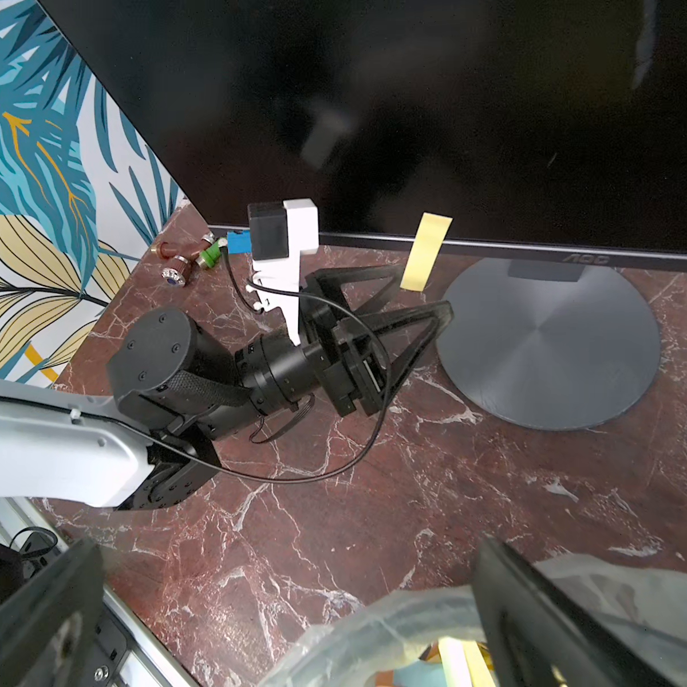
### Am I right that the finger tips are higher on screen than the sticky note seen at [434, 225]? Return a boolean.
False.

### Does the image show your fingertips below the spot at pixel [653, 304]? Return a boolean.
True.

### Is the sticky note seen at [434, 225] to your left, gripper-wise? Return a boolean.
False

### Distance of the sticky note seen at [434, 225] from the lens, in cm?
Maybe 27.3 centimeters.

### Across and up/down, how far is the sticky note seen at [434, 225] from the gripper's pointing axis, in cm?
The gripper should go 10.3 centimeters to the right and 3.2 centimeters up.

